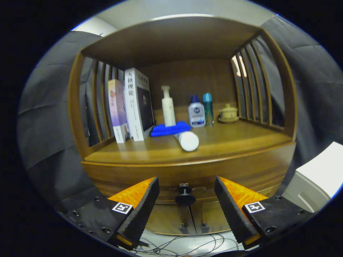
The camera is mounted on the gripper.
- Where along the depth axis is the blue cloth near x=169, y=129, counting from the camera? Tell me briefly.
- The blue cloth near x=169, y=129 sits about 38.4 cm away.
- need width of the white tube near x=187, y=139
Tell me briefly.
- Approximately 3.9 cm.
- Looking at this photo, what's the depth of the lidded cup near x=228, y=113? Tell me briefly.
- Looks like 43.5 cm.
